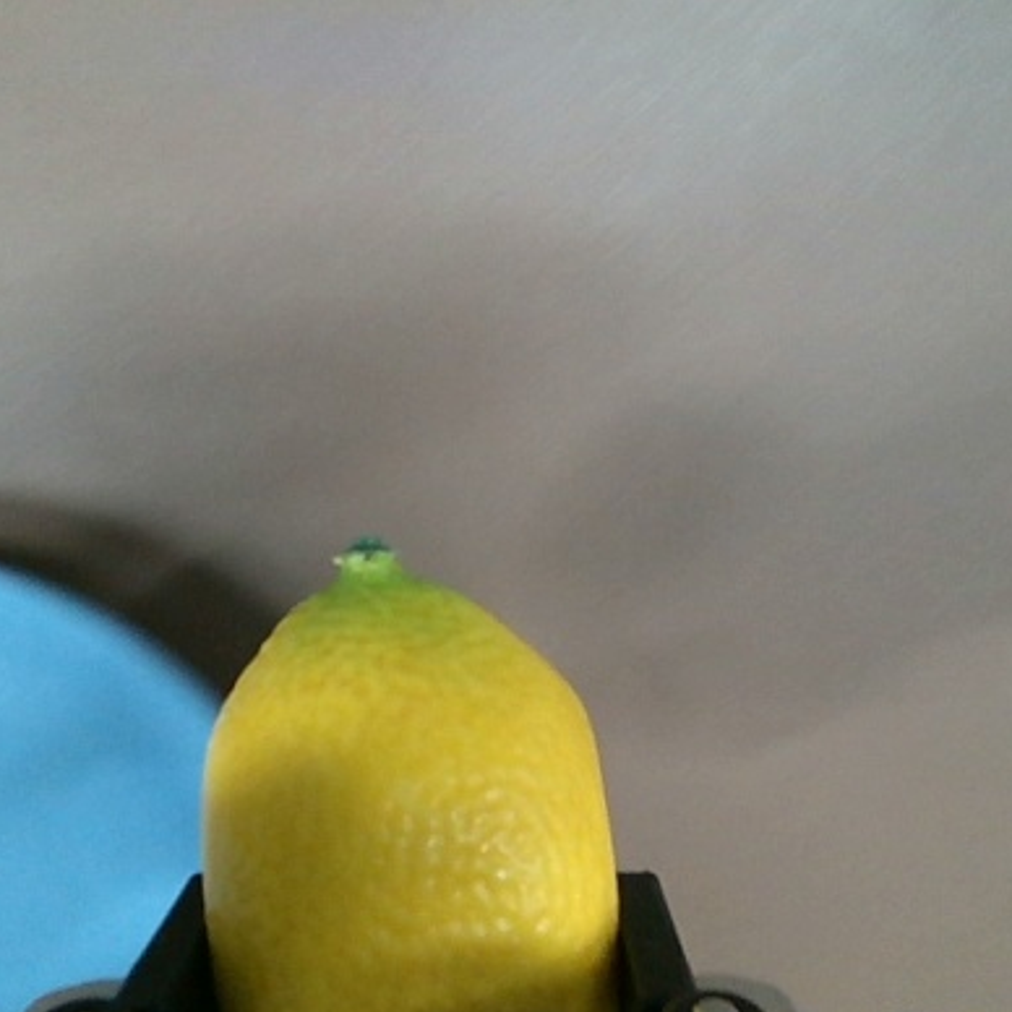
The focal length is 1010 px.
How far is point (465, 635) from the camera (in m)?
0.149
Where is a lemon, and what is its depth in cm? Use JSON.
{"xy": [413, 890], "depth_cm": 12.6}
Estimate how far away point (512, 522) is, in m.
0.243
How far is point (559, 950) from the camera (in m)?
0.131
